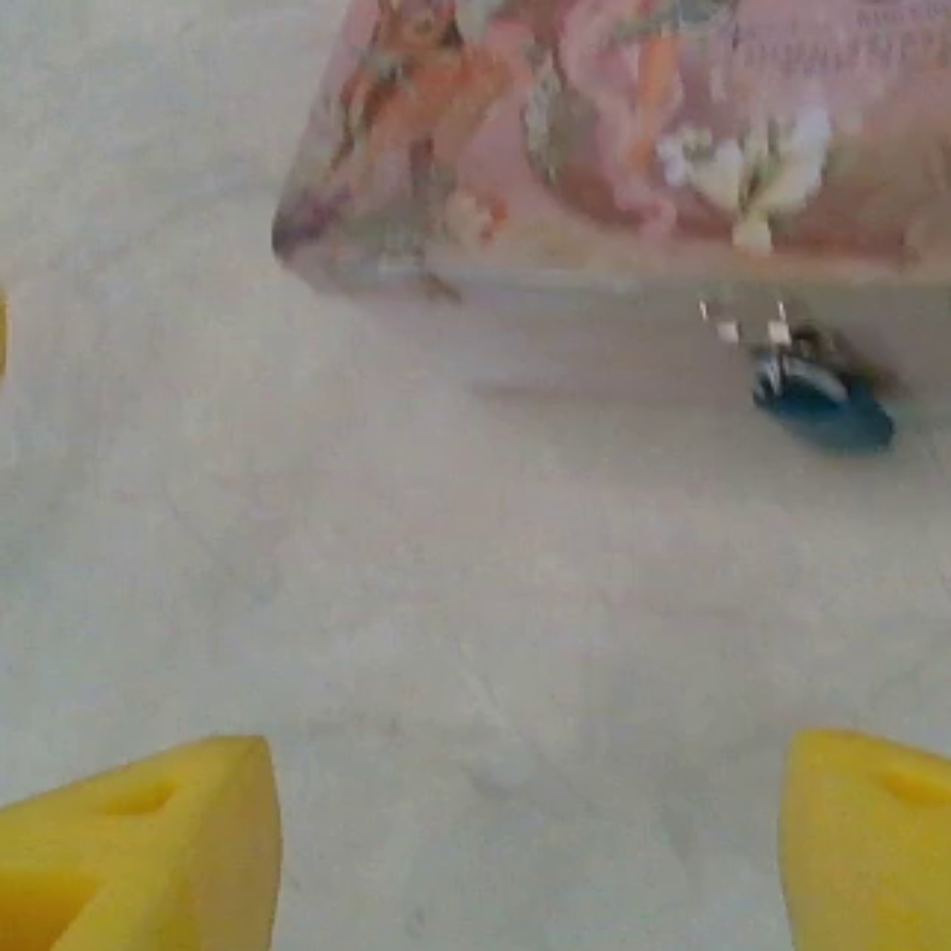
Euclidean distance to the padlock at (831,406) from fingertips: 17.6cm.
